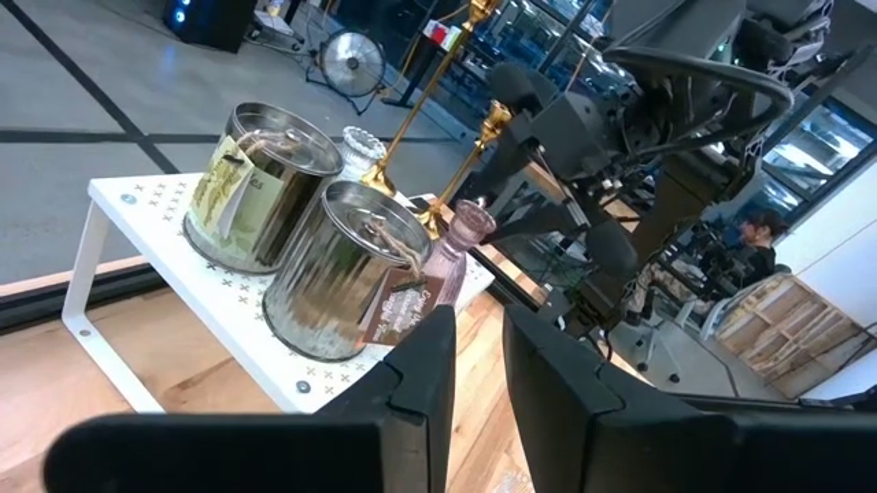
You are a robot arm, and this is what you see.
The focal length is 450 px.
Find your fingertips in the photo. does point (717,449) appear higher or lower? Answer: lower
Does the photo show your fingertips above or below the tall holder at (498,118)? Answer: below
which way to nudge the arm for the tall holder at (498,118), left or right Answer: right
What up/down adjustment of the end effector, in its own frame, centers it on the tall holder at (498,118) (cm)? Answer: up: 3.3
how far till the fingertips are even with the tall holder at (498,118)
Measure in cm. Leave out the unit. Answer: 29.2
